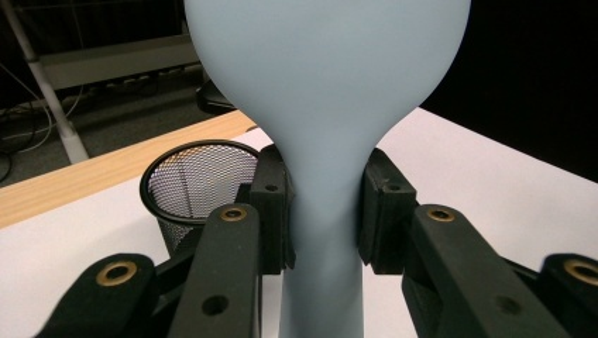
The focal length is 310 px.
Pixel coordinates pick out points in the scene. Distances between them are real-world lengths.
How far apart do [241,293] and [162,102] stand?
1962 millimetres

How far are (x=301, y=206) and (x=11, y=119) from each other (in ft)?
6.893

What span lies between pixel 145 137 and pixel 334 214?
163.4cm

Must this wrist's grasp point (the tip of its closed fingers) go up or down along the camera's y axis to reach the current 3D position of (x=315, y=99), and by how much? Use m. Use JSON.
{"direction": "up", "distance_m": 0.018}

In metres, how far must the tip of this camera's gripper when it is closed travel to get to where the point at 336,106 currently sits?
0.045

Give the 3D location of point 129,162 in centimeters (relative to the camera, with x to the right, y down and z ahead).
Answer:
(-22.5, -0.9, 40.3)

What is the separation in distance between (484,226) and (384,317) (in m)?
0.166

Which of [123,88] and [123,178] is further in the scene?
[123,88]

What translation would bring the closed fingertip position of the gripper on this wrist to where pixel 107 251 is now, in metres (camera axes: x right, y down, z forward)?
(-0.182, 0.072, 0.163)

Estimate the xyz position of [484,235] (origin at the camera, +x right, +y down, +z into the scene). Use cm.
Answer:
(19.4, 7.0, 31.7)

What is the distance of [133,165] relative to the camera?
0.398m

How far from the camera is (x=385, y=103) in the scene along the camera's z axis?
0.234ft

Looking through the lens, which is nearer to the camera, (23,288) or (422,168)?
(23,288)

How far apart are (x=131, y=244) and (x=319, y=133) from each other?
0.274 metres

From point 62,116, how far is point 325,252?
1.668 m

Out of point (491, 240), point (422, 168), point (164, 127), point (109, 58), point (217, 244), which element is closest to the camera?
point (217, 244)

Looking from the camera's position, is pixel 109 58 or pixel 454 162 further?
pixel 109 58

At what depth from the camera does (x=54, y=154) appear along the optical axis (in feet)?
4.500

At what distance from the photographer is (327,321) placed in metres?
0.094

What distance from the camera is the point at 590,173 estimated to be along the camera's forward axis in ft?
2.220

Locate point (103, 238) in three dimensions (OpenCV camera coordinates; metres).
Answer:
(-0.183, 0.065, 0.284)

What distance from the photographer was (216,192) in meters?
0.270

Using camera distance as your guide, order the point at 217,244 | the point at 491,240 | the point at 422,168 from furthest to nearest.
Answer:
1. the point at 422,168
2. the point at 491,240
3. the point at 217,244

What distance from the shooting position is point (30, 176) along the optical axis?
1247 mm

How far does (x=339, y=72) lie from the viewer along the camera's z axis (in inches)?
2.57

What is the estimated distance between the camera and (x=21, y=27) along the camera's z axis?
113.7 centimetres

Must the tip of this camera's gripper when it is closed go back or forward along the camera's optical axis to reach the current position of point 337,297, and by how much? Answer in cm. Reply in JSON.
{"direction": "back", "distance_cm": 1.8}
